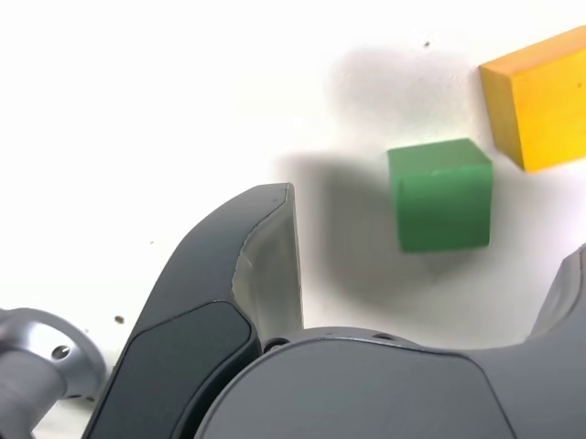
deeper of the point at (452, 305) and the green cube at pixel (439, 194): The point at (452, 305)
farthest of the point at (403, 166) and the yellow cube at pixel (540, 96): The point at (403, 166)
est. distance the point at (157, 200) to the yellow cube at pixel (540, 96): 20.5 cm
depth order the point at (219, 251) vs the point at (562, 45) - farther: The point at (562, 45)
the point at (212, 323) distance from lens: 7.0 cm
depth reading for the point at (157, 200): 22.8 cm
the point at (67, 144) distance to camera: 22.0 cm
